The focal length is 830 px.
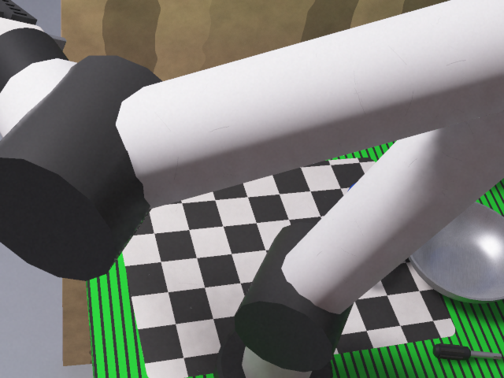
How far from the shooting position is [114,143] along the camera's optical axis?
0.471 metres

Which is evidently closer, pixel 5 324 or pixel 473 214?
pixel 473 214

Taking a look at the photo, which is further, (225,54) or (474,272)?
(225,54)

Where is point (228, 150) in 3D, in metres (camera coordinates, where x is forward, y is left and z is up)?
(0.476, 0.013, 0.022)

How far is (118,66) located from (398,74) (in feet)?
0.555

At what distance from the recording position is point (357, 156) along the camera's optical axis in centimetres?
117.1

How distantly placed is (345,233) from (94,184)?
27.1cm

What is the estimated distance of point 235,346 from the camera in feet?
2.919

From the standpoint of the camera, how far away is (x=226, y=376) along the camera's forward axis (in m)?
0.863

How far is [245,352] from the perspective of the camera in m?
0.863

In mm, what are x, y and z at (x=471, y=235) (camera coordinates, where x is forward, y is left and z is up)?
(1087, -287, -60)

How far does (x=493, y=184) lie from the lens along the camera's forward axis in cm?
58.5

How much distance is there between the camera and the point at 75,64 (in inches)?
20.92

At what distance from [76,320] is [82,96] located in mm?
1341

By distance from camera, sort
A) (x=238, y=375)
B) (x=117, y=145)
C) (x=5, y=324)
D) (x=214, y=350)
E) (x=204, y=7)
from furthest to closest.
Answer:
(x=5, y=324), (x=204, y=7), (x=214, y=350), (x=238, y=375), (x=117, y=145)

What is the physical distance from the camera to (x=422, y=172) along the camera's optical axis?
0.589m

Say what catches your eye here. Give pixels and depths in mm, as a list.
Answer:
- screwdriver (461, 353): 956 mm

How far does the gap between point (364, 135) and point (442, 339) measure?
565 mm
